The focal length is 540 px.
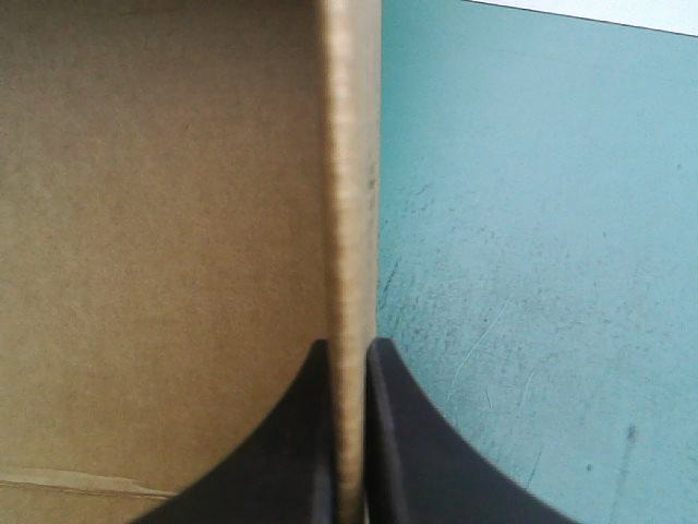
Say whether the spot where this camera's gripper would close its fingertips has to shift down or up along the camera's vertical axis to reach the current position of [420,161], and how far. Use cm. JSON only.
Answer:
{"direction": "up", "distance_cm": 9.9}

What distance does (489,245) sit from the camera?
0.434m

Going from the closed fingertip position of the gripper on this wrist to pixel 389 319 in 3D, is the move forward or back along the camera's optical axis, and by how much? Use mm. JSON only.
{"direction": "forward", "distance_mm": 297}

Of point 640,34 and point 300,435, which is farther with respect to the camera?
point 640,34

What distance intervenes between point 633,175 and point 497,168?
10.7 cm

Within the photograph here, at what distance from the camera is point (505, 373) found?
1.289 feet

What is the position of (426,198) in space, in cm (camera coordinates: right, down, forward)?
(6.7, -3.3, 45.7)

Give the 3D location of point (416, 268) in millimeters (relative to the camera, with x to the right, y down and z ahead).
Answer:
(55, 25, 433)

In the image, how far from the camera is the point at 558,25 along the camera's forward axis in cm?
51.4

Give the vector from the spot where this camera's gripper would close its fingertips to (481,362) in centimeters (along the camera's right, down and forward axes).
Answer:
(9.7, 6.1, 27.6)

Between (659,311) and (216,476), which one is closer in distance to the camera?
(216,476)

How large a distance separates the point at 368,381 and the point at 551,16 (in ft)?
1.703

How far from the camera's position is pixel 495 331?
0.406 metres

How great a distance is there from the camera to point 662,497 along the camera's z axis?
13.80 inches

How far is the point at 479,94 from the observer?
493 mm

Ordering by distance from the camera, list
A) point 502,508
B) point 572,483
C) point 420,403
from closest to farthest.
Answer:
point 502,508 < point 420,403 < point 572,483

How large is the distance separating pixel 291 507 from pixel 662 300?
0.416m

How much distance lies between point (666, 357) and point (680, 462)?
0.227 feet

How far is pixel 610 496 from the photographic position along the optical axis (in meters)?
0.354

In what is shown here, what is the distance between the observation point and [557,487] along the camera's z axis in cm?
36.0

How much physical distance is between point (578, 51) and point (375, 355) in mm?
484

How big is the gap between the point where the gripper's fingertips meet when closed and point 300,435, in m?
0.043

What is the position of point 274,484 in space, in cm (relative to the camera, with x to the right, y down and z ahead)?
(-0.9, 3.1, 6.7)

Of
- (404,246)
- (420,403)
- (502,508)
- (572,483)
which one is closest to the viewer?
(502,508)

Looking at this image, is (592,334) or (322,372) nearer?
(322,372)

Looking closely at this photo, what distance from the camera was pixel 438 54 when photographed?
0.517 meters

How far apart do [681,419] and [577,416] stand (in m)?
0.067
